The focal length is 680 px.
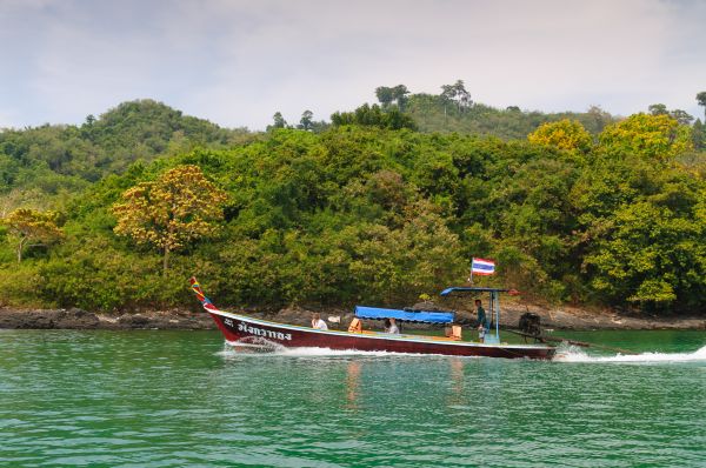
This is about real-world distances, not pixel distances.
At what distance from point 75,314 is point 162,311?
534cm

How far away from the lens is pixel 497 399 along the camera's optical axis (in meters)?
19.0

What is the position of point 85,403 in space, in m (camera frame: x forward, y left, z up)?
(17.45, 6.83, -4.34)

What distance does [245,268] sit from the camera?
46562 mm

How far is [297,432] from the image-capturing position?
48.3ft

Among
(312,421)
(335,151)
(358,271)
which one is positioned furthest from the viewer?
(335,151)

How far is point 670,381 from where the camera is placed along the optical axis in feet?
74.2

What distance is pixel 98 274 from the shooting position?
44.2 meters

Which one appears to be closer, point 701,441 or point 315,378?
point 701,441

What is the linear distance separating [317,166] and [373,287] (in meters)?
13.9

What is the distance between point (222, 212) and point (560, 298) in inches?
1048

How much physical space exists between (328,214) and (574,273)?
800 inches

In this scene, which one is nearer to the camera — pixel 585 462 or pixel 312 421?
pixel 585 462

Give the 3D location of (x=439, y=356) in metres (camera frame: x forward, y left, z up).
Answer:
(28.75, -3.64, -5.17)

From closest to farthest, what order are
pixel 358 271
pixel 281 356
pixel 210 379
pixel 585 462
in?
pixel 585 462 → pixel 210 379 → pixel 281 356 → pixel 358 271

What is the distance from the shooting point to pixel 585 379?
23.3 meters

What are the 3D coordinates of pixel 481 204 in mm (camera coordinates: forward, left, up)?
(57188, -10774, 2509)

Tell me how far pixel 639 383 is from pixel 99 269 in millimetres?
34453

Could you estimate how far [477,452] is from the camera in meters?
13.3

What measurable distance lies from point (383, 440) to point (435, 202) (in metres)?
43.1

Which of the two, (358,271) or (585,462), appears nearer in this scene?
(585,462)

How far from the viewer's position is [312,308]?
47969mm

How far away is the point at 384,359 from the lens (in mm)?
27688
